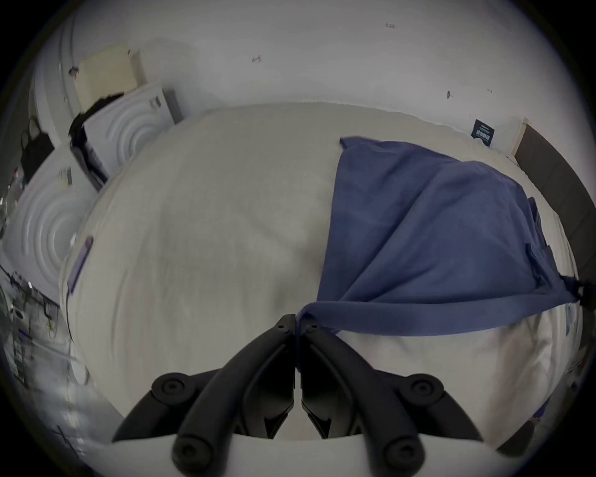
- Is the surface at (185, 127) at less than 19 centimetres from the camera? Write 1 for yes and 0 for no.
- 0
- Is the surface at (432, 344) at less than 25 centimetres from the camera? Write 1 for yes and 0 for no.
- 1
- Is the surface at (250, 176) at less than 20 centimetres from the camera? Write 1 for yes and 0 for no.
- 0
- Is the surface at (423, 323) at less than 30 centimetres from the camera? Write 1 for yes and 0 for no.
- 1
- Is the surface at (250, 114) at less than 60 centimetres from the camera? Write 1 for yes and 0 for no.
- 1
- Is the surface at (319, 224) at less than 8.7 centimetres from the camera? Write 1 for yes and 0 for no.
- 0
